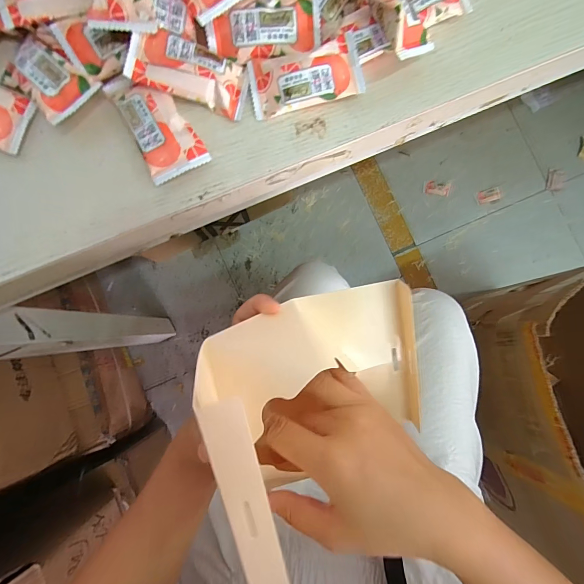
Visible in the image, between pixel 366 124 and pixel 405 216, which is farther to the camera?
pixel 405 216

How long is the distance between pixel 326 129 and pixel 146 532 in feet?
1.02

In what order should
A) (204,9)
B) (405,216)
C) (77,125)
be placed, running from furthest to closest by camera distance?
(405,216)
(77,125)
(204,9)

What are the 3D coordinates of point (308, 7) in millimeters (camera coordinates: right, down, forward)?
(12, -189, 234)

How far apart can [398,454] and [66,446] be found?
65.7 centimetres

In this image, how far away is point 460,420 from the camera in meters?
0.40

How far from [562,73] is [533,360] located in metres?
0.33

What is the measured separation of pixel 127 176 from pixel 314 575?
0.37 metres

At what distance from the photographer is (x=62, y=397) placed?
631 mm

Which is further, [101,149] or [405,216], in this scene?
[405,216]

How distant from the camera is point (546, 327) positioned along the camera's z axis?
17.36 inches

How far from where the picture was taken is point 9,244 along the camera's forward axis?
231 millimetres

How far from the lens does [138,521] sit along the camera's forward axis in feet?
0.78

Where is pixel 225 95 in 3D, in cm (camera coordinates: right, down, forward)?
(-4.4, -13.1, 23.5)

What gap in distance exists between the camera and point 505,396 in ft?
1.70

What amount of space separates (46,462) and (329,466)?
0.59 m

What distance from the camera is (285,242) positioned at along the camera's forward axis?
970 mm

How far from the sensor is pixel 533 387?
45.0 cm

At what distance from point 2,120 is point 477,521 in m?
0.39

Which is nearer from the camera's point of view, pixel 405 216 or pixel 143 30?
pixel 143 30

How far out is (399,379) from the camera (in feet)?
0.85

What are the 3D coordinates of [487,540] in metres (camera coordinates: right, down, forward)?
(0.114, 0.145, 0.186)

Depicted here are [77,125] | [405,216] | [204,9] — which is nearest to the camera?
[204,9]
